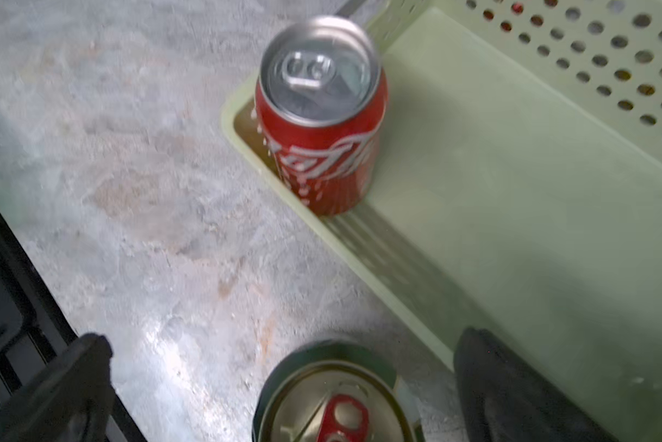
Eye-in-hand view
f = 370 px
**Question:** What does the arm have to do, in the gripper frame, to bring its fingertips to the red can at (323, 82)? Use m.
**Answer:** right: 0.020 m, up: 0.055 m, forward: 0.119 m

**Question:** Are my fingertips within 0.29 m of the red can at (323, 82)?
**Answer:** yes

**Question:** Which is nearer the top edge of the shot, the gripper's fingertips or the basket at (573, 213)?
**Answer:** the basket at (573, 213)

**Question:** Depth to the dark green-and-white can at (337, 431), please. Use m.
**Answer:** approximately 0.157 m

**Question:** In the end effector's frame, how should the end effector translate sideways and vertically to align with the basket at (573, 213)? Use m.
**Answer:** right: 0.198 m, down: 0.033 m

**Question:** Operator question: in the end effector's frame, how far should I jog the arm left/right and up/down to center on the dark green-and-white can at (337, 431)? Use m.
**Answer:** right: 0.025 m, down: 0.066 m

